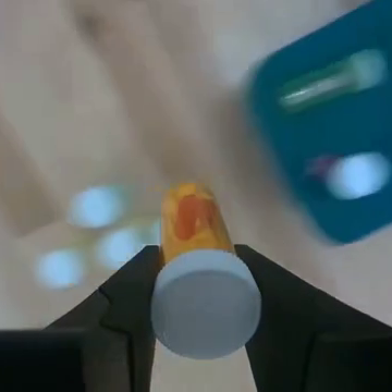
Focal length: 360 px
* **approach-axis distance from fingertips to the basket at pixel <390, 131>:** 176 millimeters
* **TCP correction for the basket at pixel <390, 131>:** 163 millimeters right, 9 millimeters up
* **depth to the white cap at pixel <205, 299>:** 76 millimeters
